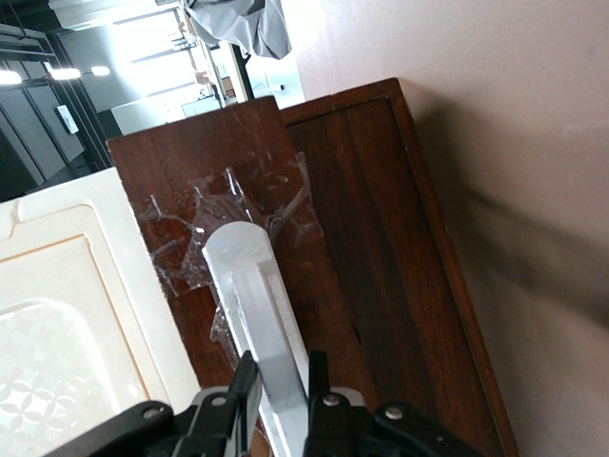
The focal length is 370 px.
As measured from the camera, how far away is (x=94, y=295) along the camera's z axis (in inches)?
9.96

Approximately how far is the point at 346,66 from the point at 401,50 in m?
0.12

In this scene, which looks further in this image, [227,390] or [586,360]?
[586,360]

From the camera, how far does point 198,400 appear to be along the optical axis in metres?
0.12

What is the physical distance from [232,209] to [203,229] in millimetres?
17

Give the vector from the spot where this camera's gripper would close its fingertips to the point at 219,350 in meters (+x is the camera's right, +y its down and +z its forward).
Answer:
(-0.030, 0.004, 0.014)

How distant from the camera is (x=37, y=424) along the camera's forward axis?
9.94 inches

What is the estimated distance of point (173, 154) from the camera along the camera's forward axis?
0.17m

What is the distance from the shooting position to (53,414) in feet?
0.83

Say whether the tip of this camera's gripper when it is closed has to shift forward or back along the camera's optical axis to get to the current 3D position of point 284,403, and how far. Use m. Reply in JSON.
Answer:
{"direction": "back", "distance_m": 0.023}

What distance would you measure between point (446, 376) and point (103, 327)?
26.4 centimetres

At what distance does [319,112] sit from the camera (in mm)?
277

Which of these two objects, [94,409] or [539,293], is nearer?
[539,293]

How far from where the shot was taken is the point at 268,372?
0.14m

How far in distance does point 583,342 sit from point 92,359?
30.6 cm

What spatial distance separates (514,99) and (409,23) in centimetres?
10.5

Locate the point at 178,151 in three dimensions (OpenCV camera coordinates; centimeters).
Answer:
(-5.9, -3.8, 17.0)

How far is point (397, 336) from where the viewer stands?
11.44 inches

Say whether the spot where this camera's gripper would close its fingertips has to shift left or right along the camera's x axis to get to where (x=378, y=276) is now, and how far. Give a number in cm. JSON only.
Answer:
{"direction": "right", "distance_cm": 6.7}

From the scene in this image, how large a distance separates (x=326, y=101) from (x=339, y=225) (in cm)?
9.4

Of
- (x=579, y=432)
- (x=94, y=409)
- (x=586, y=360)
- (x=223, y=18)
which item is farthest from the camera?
(x=223, y=18)

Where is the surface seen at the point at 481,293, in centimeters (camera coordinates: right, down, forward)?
(13.4, 4.6, 28.2)

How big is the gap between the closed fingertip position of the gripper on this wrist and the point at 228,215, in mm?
66

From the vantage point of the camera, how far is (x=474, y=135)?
22.7 cm

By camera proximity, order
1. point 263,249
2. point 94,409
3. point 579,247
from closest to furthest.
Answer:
point 263,249 → point 579,247 → point 94,409

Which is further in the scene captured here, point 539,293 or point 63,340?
point 63,340

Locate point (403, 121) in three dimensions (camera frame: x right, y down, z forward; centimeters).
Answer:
(7.6, -8.8, 28.9)
